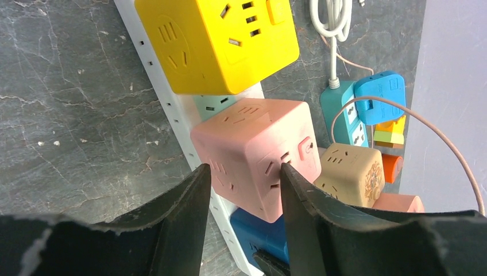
(1) If they were matching objects, which would take up fewer pixels in this wrist-camera shot, the yellow cube at column 224, row 42 or the blue adapter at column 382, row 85?
Solution: the blue adapter
(2) In a mirror-image copy of this picture, where would the yellow cube at column 224, row 42 be relative to the blue adapter: left or right?
Solution: right
(3) Pushing the blue adapter leftward: does that bring it nearer the image centre?
Solution: yes
(4) Suppose the image is a map with north at the top. Is the blue adapter north of the beige cube at column 350, row 179?
Solution: yes
(5) If a reach ended at the white power strip instead of the beige cube at column 350, row 179, which way must the arm go to fix it, right or left?
Solution: right
(6) If tape were laid horizontally from the left edge of the picture, which would it reach using less tape, the white power strip or the beige cube at column 350, row 179?
Solution: the white power strip
